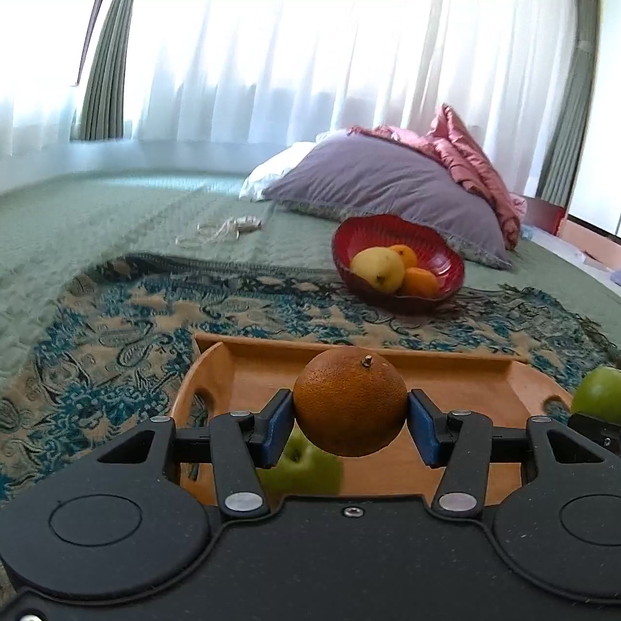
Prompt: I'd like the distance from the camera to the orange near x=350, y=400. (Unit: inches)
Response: Depth: 4.9 in.

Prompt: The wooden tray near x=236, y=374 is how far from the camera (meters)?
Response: Depth: 0.315 m.

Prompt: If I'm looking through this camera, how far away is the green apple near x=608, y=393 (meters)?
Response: About 0.190 m from the camera.

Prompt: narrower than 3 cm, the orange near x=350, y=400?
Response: no

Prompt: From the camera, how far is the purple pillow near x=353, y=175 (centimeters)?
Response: I'd estimate 91.9 cm.

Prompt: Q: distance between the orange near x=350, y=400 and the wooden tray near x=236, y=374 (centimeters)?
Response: Around 21.9 cm.

